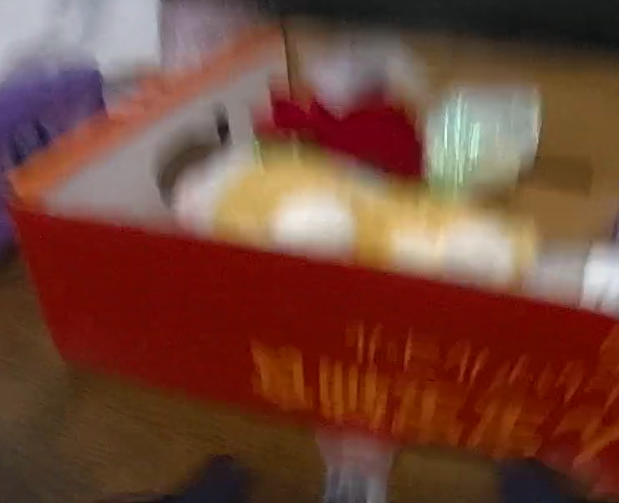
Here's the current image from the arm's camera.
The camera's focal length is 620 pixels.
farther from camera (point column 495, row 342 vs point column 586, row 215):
point column 586, row 215
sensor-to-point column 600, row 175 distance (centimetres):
33.2
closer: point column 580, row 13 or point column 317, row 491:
point column 317, row 491
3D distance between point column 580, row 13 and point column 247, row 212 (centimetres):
30.6
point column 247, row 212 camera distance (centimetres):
17.9
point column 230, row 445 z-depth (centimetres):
18.9
